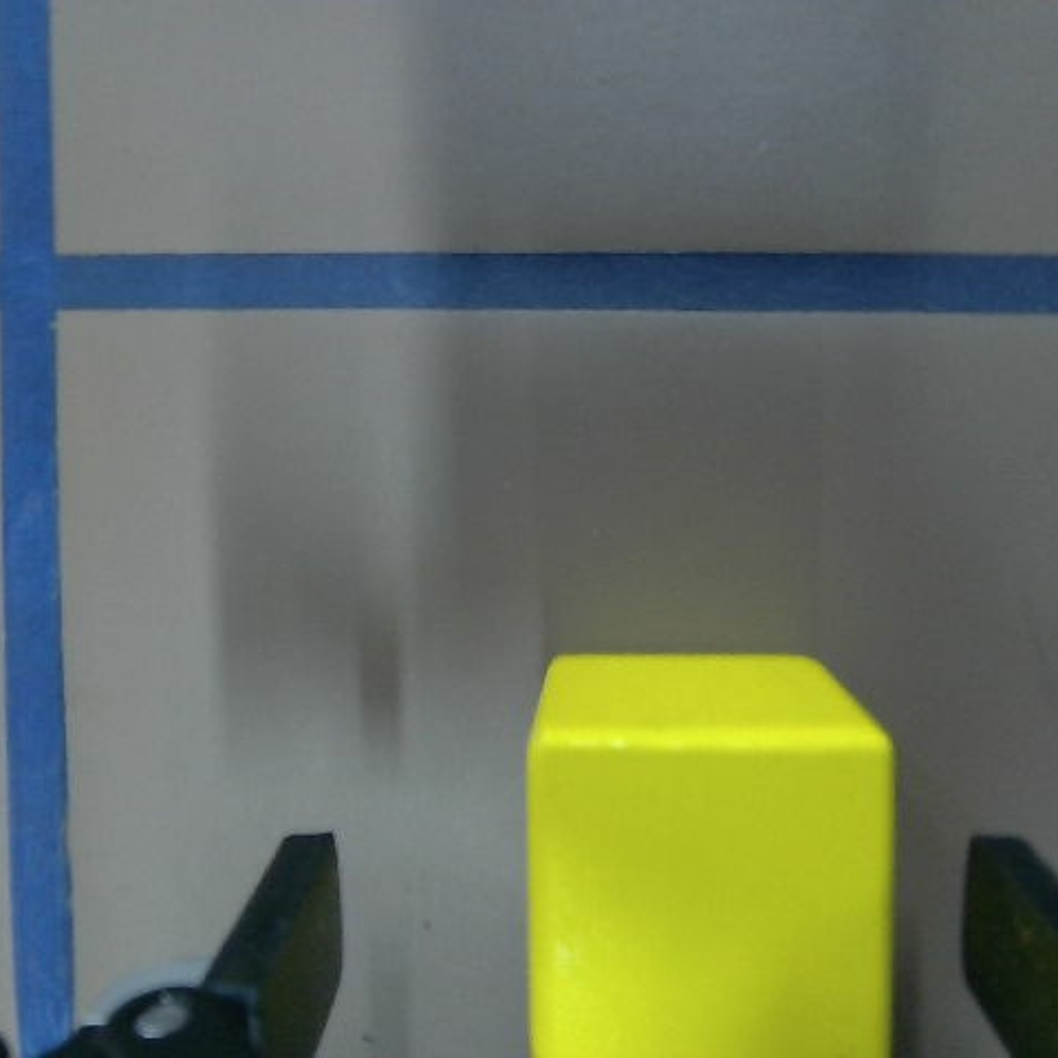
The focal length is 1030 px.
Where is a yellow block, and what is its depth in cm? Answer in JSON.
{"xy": [713, 792], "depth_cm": 13.6}
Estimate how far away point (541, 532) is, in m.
0.185
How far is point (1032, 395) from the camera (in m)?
0.177
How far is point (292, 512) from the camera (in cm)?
18.6
